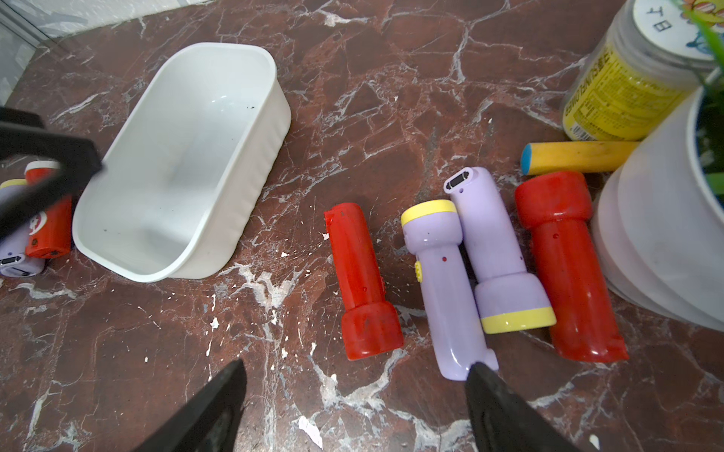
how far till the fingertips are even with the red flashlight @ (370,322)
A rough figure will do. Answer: 8 centimeters
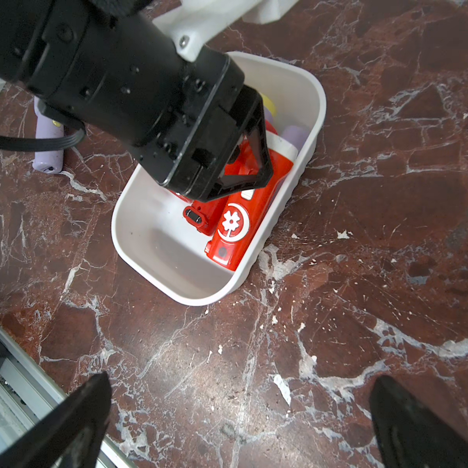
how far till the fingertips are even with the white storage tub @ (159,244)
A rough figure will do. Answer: 23 centimeters
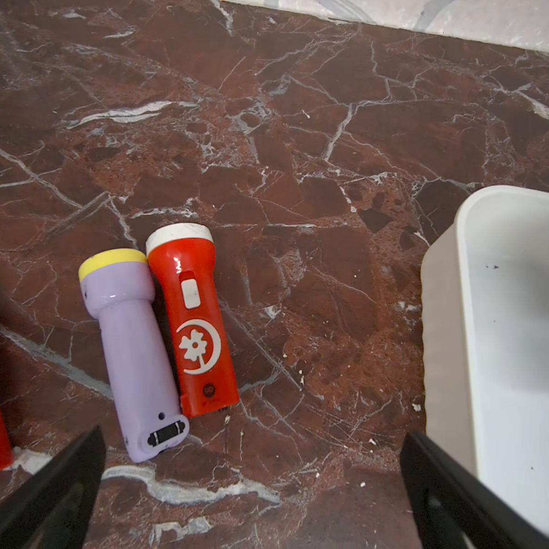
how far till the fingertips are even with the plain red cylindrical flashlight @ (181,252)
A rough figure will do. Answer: 13 centimeters
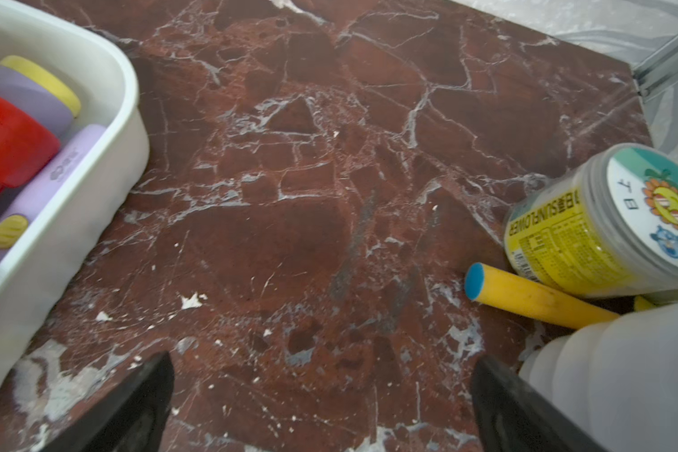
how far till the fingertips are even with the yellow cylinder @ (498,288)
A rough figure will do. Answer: 10 centimeters
